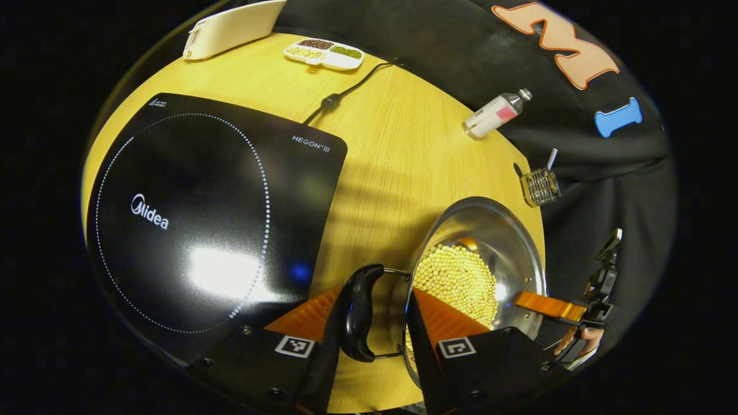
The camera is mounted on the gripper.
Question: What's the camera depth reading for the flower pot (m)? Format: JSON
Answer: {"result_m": null}

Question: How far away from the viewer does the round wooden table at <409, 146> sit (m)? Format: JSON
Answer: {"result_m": 0.295}

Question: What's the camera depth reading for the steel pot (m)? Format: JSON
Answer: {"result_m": 0.240}

